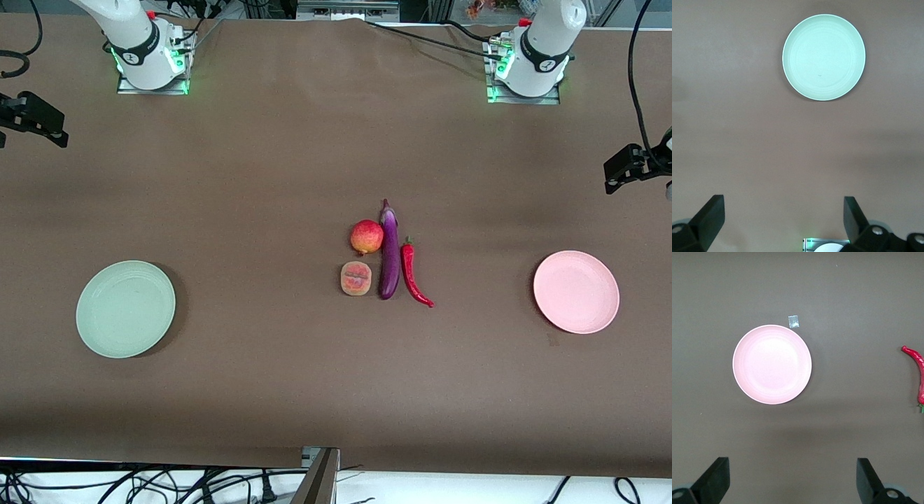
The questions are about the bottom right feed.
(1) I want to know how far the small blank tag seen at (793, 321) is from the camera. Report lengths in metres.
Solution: 0.549 metres
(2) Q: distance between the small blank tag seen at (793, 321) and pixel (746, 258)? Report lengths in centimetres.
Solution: 19.5 centimetres
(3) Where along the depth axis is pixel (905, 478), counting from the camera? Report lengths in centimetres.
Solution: 56.4 centimetres
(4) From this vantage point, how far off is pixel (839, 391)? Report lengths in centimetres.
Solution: 55.7 centimetres
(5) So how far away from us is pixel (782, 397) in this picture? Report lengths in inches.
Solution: 21.8 inches
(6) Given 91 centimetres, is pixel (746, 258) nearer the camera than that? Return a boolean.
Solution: true
